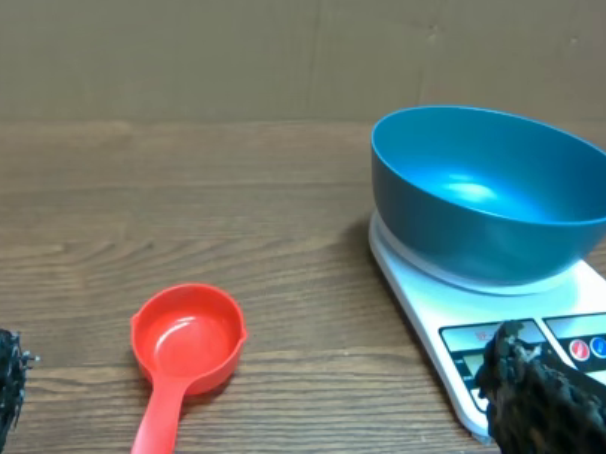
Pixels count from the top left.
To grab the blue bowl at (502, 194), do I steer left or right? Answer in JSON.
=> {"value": "right"}
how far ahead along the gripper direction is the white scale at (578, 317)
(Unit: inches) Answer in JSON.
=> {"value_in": 6.8}
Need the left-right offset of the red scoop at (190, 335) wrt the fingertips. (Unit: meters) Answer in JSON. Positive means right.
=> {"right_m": -0.043}
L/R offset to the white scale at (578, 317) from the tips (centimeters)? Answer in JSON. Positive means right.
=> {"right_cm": 20.7}
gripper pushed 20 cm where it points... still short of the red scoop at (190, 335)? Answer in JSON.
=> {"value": false}
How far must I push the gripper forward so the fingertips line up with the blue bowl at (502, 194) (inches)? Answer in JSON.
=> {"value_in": 11.1}
